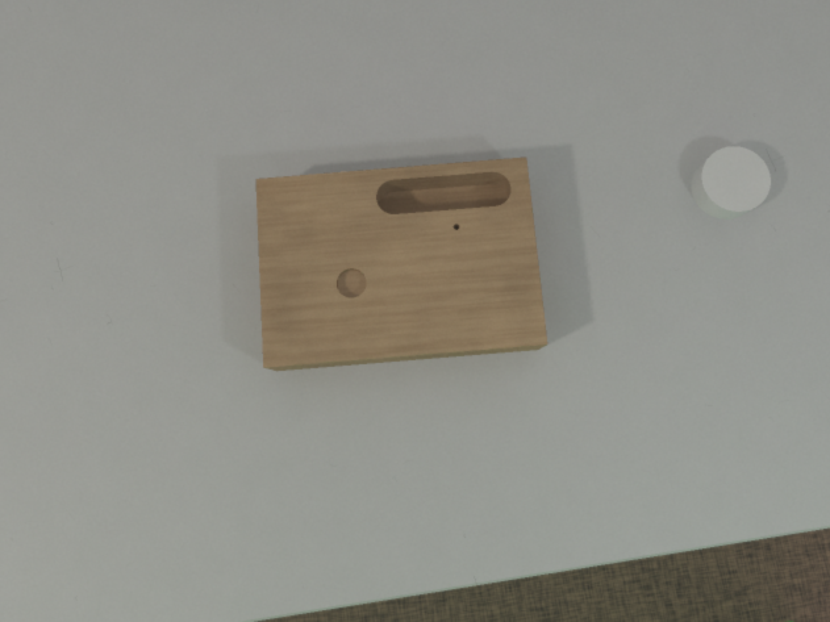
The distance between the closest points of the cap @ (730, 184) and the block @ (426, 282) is 4.6 inches.
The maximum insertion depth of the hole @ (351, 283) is 0.2 inches.
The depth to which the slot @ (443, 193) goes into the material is 0.9 inches.
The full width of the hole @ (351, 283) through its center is 0.7 inches.
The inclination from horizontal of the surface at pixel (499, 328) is 0°.
